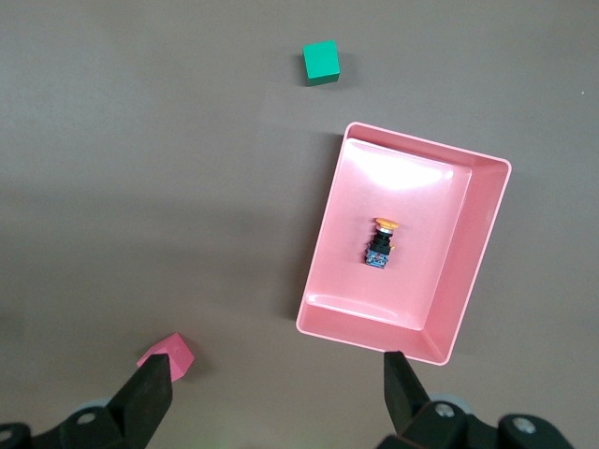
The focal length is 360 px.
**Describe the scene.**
A pink rectangular bin sits on a plain grey surface with a small toy figure inside it. A green cube lies beyond the bin, and a pink cube is near the left gripper finger. Two black gripper fingers reach in from the bottom of the view.

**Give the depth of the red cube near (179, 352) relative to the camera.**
The depth is 62.5cm.

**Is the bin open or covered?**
The bin is open, with no lid on it.

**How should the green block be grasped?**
Pinch it by two opposite sides.

